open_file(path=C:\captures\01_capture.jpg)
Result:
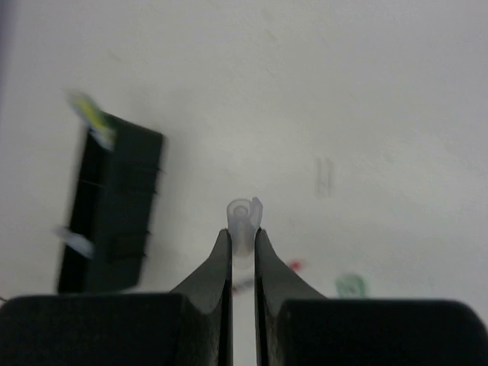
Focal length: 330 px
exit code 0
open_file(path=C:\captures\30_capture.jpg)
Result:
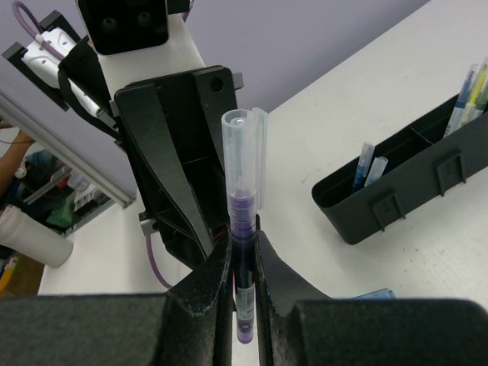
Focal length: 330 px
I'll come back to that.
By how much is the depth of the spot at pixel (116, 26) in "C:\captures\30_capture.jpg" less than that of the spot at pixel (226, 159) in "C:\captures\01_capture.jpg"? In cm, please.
23.1

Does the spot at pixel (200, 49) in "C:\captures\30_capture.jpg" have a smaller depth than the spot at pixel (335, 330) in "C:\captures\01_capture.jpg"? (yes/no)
No.

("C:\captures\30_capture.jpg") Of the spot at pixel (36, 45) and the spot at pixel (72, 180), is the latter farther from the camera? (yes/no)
Yes.

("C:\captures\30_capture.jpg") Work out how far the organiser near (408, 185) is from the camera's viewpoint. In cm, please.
41.3

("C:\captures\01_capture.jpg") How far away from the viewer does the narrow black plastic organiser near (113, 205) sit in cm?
37.7

